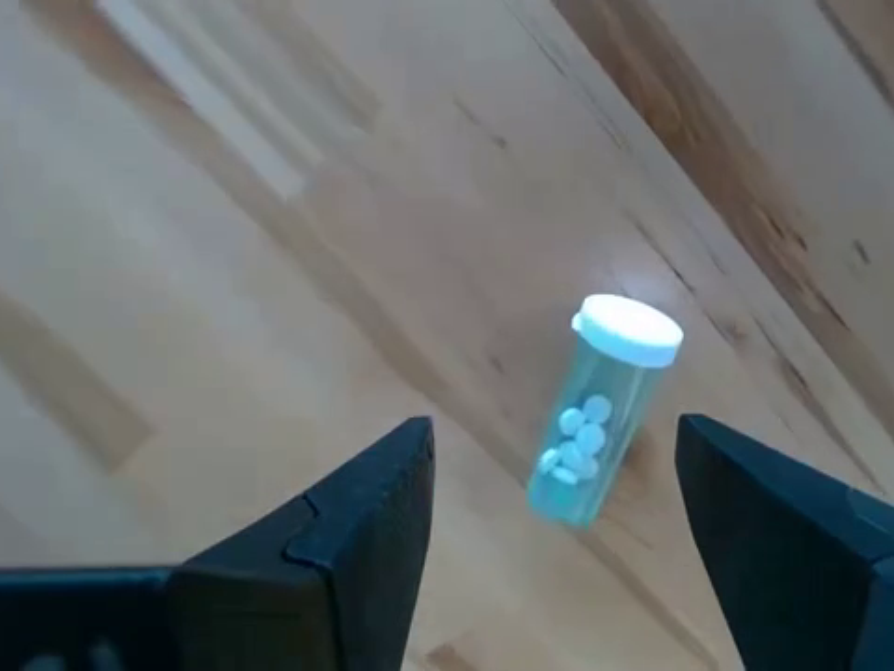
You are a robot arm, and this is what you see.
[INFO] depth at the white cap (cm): 15.2
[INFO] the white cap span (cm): 2.6
